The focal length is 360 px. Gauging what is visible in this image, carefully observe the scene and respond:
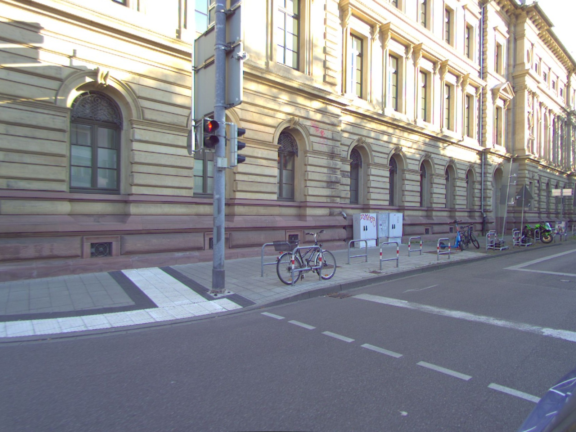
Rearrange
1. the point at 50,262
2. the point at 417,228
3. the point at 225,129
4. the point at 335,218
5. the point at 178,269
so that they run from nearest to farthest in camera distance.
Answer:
the point at 225,129 < the point at 50,262 < the point at 178,269 < the point at 335,218 < the point at 417,228

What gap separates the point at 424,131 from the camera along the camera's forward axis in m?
19.1

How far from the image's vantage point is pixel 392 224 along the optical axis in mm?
16209

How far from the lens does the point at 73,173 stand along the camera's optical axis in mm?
8458

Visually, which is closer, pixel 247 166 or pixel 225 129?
pixel 225 129

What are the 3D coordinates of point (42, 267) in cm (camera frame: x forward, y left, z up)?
(733, 517, -104)

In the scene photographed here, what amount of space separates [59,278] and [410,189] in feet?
52.3

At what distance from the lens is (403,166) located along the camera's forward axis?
18307mm

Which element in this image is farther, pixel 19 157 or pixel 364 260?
pixel 364 260

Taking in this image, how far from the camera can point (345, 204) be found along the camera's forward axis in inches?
585

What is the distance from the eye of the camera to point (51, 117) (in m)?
7.54

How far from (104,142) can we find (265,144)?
189 inches

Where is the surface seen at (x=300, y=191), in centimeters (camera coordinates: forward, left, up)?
(1324, -46, 88)

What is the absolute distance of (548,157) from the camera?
33.7m

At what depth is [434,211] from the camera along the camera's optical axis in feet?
66.4

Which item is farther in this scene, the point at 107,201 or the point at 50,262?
the point at 107,201

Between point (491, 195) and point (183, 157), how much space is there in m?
22.8

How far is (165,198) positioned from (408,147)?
1335cm

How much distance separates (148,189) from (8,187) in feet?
9.51

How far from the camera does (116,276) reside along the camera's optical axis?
25.2 feet

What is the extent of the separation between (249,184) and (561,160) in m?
37.3

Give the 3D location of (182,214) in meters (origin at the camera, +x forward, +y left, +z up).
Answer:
(9.69, 2.90, 0.06)

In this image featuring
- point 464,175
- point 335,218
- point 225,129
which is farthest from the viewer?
point 464,175
